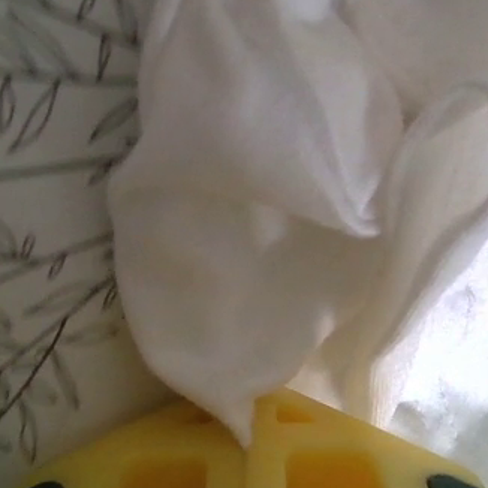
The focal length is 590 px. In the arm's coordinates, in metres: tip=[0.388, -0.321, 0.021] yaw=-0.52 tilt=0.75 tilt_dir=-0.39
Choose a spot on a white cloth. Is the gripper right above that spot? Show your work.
White cloth: at (422, 123)
Where the gripper would land: (232, 405)
Gap right in the picture ≈ 0.023 m
Gap up in the picture ≈ 0.045 m
Picture right, in the arm's axes = (cos(yaw), sin(yaw)) = (cos(-0.52), sin(-0.52)) = (0.868, -0.497)
Picture up, in the arm's axes = (-sin(yaw), cos(yaw)) = (0.497, 0.868)
Move = gap right × picture right + gap up × picture up = 0.023 × (0.868, -0.497) + 0.045 × (0.497, 0.868) = (0.042, 0.028) m
Target = tip + move = (0.388, -0.321) + (0.042, 0.028) = (0.430, -0.293) m
Distance to move = √(0.042² + 0.028²) = 0.050 m
Lined up (within 0.02 m)? 0.050 ≥ 0.02, so no
